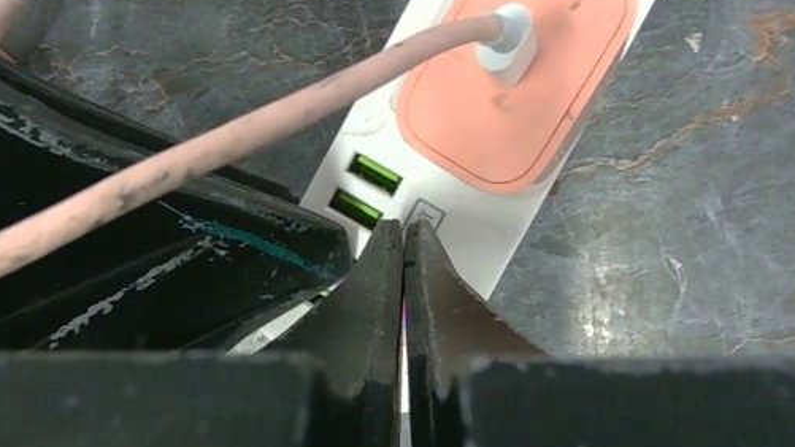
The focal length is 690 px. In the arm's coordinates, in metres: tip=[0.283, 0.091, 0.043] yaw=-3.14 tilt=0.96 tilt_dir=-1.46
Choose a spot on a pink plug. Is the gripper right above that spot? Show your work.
Pink plug: pixel (530, 59)
Going straight down, the gripper lands at: (428, 226)
Offset right in the image ≈ 0.028 m
Offset up in the image ≈ 0.037 m
Image right, in the arm's axes = (cos(yaw), sin(yaw)) = (cos(-3.14), sin(-3.14)) = (-1.000, -0.002)
Image up, in the arm's axes = (-sin(yaw), cos(yaw)) = (0.002, -1.000)
Move = offset right × image right + offset up × image up = 0.028 × (-1.000, -0.002) + 0.037 × (0.002, -1.000) = (-0.028, -0.037) m
New position = tip + move = (0.283, 0.091) + (-0.028, -0.037) = (0.255, 0.054) m
Length of the move = √((-0.028)² + (-0.037)²) = 0.046 m
Lined up (within 0.02 m)? 0.046 ≥ 0.02, so no
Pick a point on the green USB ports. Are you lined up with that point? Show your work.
Green USB ports: pixel (376, 173)
Going straight down, the gripper lands at: (428, 226)
Offset right in the image ≈ -0.007 m
Offset up in the image ≈ 0.014 m
Image right, in the arm's axes = (cos(yaw), sin(yaw)) = (cos(-3.14), sin(-3.14)) = (-1.000, -0.002)
Image up, in the arm's axes = (-sin(yaw), cos(yaw)) = (0.002, -1.000)
Move = offset right × image right + offset up × image up = -0.007 × (-1.000, -0.002) + 0.014 × (0.002, -1.000) = (0.007, -0.014) m
New position = tip + move = (0.283, 0.091) + (0.007, -0.014) = (0.290, 0.077) m
Length of the move = √(0.007² + (-0.014)²) = 0.016 m
Lined up (within 0.02 m)? 0.016 < 0.02, so yes
